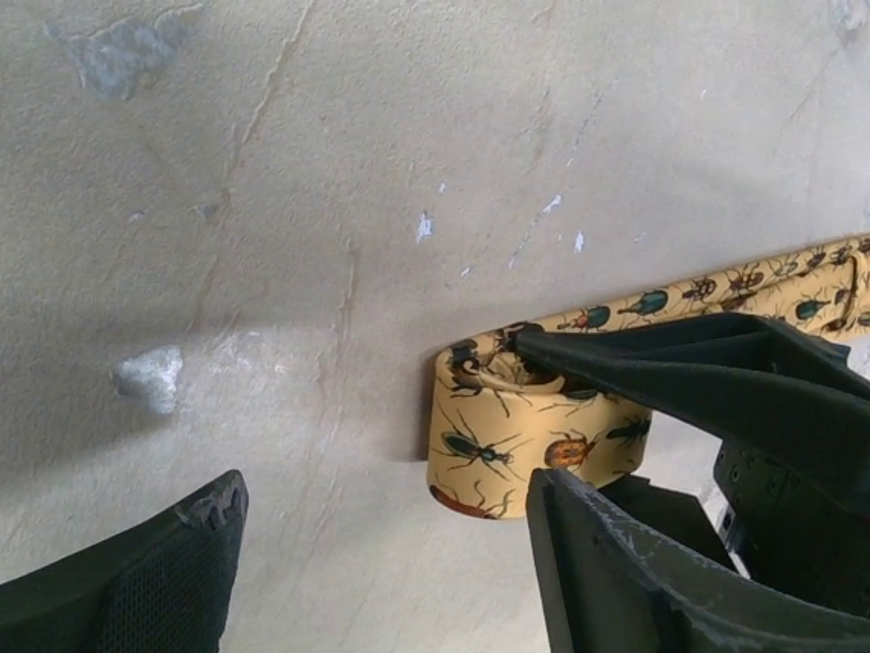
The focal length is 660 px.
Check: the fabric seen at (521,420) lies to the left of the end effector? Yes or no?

no

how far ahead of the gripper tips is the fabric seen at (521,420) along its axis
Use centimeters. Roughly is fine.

4

